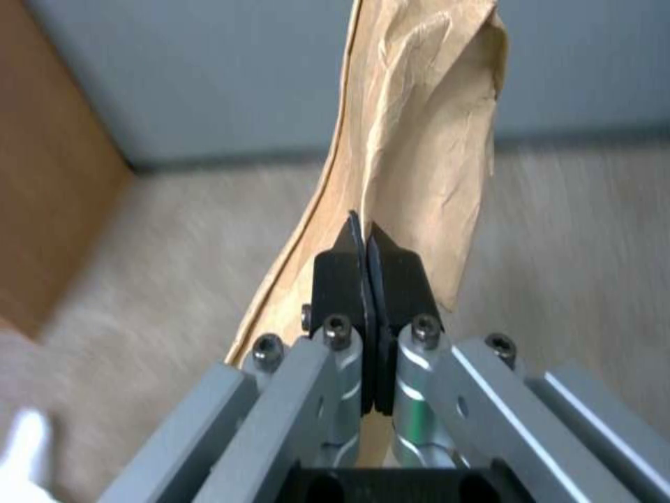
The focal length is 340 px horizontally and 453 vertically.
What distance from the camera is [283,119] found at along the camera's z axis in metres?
0.573

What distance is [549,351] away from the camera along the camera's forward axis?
0.360m

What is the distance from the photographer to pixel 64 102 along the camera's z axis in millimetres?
596

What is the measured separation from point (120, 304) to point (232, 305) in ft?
0.664

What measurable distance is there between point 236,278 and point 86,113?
0.410m

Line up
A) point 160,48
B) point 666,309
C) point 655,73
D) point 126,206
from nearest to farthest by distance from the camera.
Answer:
point 666,309 → point 655,73 → point 160,48 → point 126,206

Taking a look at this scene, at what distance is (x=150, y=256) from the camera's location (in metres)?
0.579

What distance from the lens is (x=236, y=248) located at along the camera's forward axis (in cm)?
54.3

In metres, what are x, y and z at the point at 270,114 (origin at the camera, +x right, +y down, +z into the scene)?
(-0.108, -0.175, 0.572)

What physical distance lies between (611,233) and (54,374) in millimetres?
773

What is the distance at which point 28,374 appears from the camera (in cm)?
51.0

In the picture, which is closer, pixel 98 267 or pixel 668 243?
pixel 668 243

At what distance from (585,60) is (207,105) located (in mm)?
565

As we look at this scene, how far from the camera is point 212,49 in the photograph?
20.47 inches

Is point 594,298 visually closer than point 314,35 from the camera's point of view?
Yes

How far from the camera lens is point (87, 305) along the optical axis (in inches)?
21.89

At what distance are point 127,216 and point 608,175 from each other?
79.5cm

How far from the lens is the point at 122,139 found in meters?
0.666

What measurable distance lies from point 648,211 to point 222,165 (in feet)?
2.163

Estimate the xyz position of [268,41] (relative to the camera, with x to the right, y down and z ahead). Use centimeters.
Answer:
(-9.7, -23.2, 49.6)

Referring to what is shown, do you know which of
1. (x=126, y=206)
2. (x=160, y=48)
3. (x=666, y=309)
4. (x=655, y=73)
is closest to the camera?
(x=666, y=309)

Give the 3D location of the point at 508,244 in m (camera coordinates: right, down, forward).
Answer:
(0.224, -0.008, 0.436)
